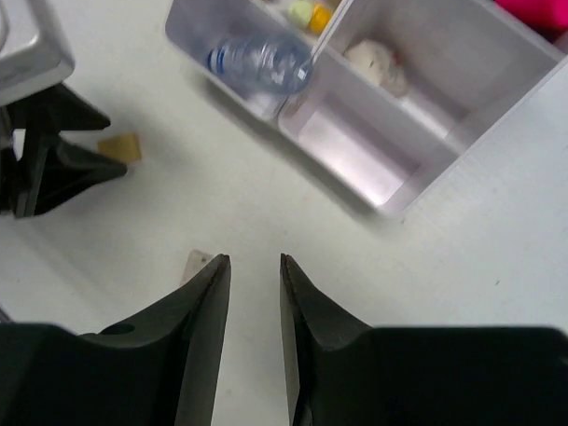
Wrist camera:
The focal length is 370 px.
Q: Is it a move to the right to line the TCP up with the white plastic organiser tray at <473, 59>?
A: Yes
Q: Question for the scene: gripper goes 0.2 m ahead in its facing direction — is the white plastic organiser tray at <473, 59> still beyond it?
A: No
